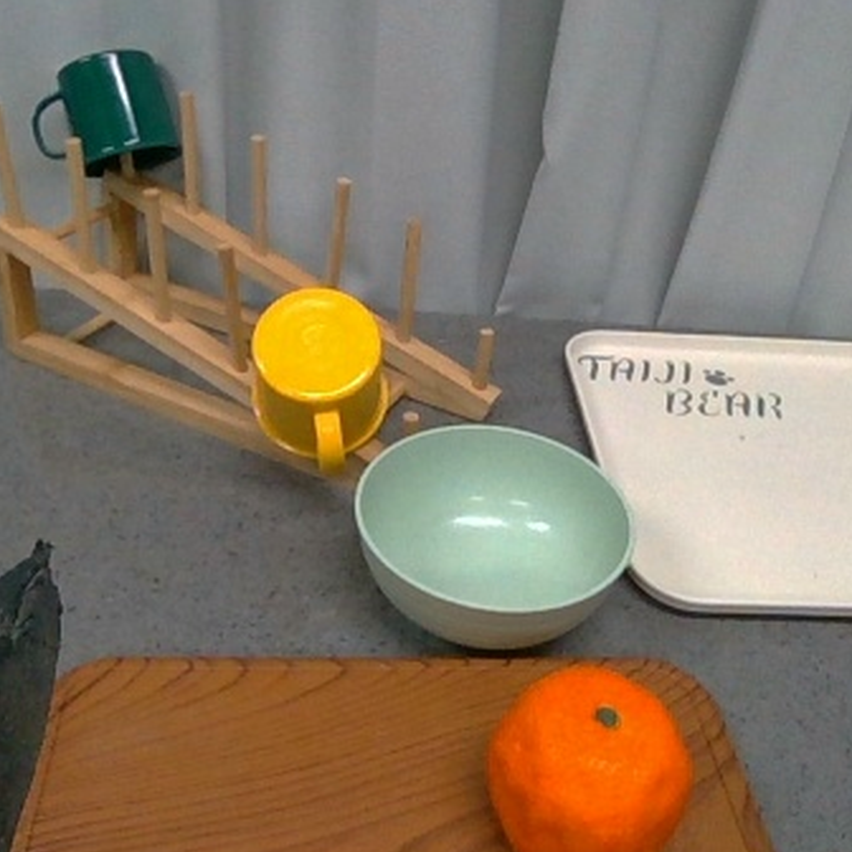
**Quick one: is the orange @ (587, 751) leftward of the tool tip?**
No

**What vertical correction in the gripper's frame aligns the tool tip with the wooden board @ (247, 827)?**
27.3 centimetres down

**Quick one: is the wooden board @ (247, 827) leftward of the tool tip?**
Yes

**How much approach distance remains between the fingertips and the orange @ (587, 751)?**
16.8 centimetres

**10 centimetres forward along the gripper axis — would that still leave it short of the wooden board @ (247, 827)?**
Yes

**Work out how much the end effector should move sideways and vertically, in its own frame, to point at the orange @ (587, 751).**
6.3 centimetres right, 21.4 centimetres down

